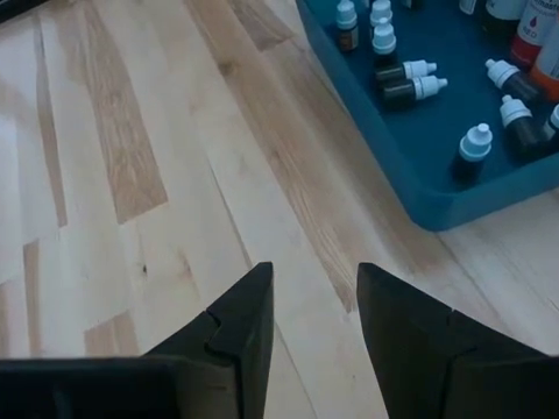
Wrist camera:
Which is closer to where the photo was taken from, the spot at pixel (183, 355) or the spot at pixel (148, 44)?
The spot at pixel (183, 355)
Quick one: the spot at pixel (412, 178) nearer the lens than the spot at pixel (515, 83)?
Yes
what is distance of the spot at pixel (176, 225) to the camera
30.1 centimetres
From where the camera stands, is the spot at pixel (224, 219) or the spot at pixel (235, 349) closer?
The spot at pixel (235, 349)
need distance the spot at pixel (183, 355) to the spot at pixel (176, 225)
25.2 centimetres
